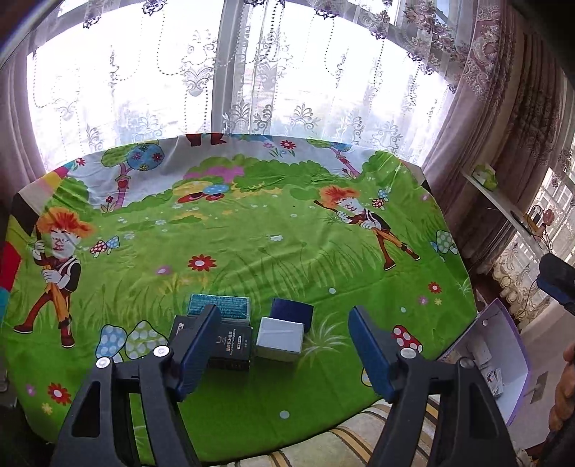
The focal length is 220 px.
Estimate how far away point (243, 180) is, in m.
0.477
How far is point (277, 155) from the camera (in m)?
0.551
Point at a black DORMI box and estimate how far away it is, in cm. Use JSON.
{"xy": [232, 349], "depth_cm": 19.2}
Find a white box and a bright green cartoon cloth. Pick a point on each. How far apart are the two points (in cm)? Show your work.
White box: at (280, 339), depth ≈ 20.6 cm
Bright green cartoon cloth: at (112, 240), depth ≈ 30.0 cm
Difference in the image plane ≈ 31.0 cm
Depth difference = 30.0 - 20.6 = 9.4 cm
Total distance = sqrt(difference in the image plane^2 + depth difference^2) = sqrt(31.0^2 + 9.4^2) = 32.4 cm
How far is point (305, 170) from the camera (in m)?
0.544
